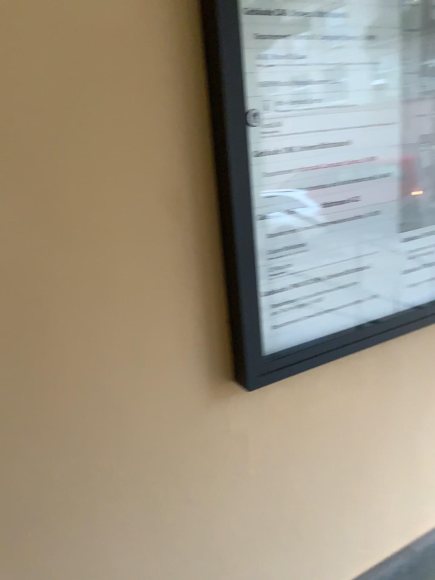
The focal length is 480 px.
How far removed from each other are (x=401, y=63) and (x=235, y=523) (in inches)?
45.2

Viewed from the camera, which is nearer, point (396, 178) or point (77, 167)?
point (77, 167)

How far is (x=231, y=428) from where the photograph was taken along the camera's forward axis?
3.67ft

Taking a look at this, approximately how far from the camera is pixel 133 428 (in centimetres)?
99

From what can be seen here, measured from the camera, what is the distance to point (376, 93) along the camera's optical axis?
1067mm

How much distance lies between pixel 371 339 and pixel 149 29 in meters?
0.85

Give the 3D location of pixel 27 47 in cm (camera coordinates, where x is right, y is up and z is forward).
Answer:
(-30, 37, 75)

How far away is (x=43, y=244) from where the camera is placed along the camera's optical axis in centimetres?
83

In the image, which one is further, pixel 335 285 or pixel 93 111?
pixel 335 285

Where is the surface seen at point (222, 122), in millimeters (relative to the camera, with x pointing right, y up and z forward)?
(10, 300, 900)

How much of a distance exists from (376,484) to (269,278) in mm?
825

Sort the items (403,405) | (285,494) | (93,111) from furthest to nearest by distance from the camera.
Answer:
(403,405)
(285,494)
(93,111)

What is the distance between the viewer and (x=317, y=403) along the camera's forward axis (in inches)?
49.0

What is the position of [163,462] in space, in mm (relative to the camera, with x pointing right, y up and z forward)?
(-115, -385, 1045)

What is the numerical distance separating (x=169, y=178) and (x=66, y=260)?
245 mm

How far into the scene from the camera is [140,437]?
1004 millimetres

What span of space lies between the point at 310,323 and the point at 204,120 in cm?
52

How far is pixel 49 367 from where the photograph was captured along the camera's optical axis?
88cm

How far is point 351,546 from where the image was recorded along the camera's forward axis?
4.73ft

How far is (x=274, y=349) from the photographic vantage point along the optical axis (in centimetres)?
110

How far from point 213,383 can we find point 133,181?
1.53ft

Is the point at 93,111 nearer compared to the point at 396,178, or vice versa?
the point at 93,111

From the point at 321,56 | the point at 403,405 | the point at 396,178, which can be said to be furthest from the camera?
the point at 403,405
